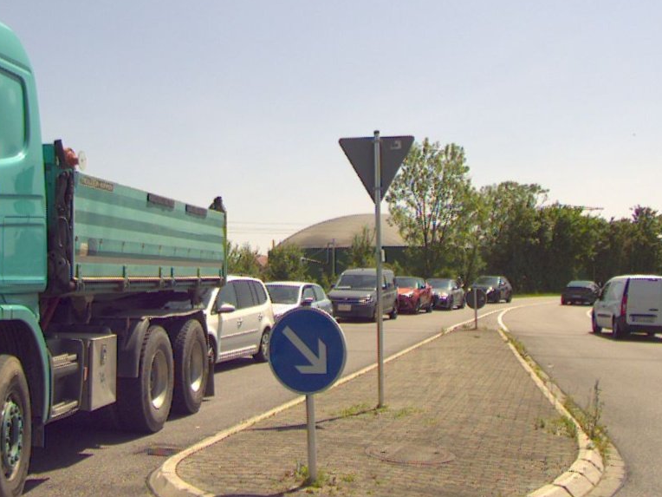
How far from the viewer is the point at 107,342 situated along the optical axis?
7.48 metres

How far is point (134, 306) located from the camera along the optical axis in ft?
30.0

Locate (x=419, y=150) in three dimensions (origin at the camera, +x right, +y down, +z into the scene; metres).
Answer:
(5.71, -6.32, 59.75)

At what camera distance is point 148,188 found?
840 cm

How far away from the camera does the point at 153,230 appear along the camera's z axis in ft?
27.6

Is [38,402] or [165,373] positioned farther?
[165,373]

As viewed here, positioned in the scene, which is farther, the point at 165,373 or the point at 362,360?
the point at 362,360

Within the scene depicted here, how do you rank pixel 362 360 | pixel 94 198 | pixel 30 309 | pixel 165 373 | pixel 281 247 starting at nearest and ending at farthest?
pixel 30 309 → pixel 94 198 → pixel 165 373 → pixel 362 360 → pixel 281 247

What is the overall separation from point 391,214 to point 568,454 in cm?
5498

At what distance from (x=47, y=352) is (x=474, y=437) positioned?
3.89 m

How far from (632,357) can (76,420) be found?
39.1 ft

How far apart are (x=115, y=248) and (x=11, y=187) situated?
1961mm

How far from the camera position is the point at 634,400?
1143 cm

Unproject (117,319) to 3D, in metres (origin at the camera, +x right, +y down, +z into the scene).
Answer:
(-2.12, 0.68, 8.26)

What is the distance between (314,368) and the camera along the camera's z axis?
615 centimetres

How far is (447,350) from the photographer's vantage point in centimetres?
1643

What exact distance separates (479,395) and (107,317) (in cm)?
472

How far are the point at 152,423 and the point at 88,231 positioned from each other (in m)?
2.54

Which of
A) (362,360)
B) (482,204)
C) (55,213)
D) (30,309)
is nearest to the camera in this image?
(30,309)

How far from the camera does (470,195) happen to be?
58373mm

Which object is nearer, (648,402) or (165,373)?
(165,373)

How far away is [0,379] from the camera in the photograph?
17.4ft

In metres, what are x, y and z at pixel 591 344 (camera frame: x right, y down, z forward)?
(5.73, 2.10, 20.50)
